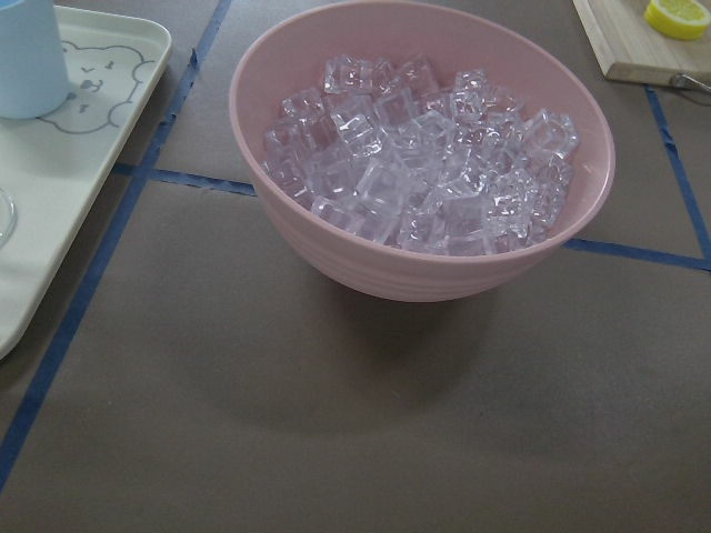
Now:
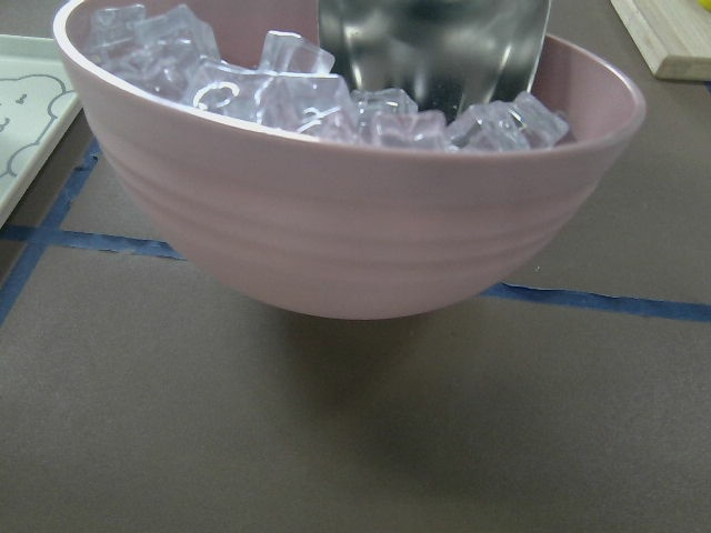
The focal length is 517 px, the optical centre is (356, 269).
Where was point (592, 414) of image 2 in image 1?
[531, 310]
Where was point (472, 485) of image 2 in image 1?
[449, 347]
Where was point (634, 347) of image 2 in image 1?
[564, 270]
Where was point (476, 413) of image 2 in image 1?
[453, 305]
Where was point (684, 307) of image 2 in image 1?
[602, 247]
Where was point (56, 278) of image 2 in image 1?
[157, 202]
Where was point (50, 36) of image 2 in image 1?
[123, 13]
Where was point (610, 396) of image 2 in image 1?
[544, 300]
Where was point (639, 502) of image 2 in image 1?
[556, 363]
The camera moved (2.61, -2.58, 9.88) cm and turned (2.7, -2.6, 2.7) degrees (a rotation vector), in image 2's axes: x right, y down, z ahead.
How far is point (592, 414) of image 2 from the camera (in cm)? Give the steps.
In image 1: (531, 310)
Lens distortion: small
Corrected for the turn = (531, 310) rotated by (-2.7, 2.6, -2.7) degrees = (561, 326)
Disparity in y = 326 − 414 = -88 px
Pixels from centre = 326 − 269 = 57 px
Depth = (focal length × move down − pixels from centre × move ahead) ÷ disparity = (517 × (-2.58) − 57 × 9.88) ÷ (-88) = (-1333.86 − 563.16) ÷ (-88) = -1897.02 ÷ (-88) = 21.6 cm
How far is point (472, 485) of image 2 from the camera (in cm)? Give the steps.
In image 1: (449, 347)
Lens distortion: small
Corrected for the turn = (449, 347) rotated by (-2.7, 2.6, -2.7) degrees = (479, 368)
Disparity in y = 368 − 485 = -117 px
Pixels from centre = 368 − 269 = 99 px
Depth = (focal length × move down − pixels from centre × move ahead) ÷ disparity = (517 × (-2.58) − 99 × 9.88) ÷ (-117) = (-1333.86 − 978.12) ÷ (-117) = -2311.98 ÷ (-117) = 19.8 cm
